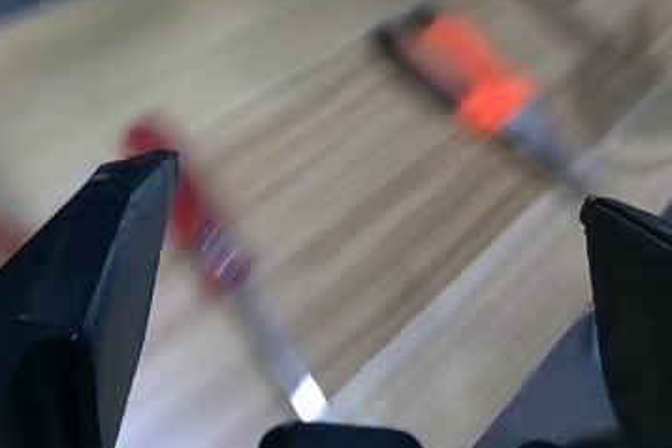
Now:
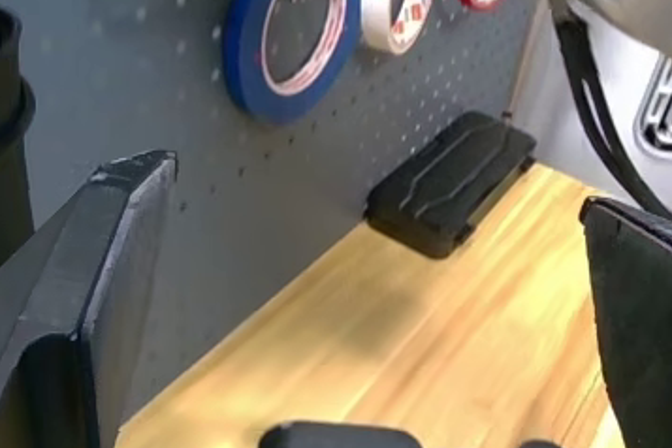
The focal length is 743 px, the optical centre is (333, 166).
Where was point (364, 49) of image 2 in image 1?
out of view
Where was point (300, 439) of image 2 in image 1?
on the gripper
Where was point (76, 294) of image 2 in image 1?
on the gripper
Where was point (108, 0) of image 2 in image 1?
out of view
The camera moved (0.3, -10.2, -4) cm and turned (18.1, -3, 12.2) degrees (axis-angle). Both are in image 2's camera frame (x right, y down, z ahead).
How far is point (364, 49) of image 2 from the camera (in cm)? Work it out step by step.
In image 1: out of view, so can't triangulate
Depth ~ 51.0 cm
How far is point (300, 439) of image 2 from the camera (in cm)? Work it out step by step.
In image 1: it moves with the camera, so can't triangulate
Depth ~ 6.2 cm
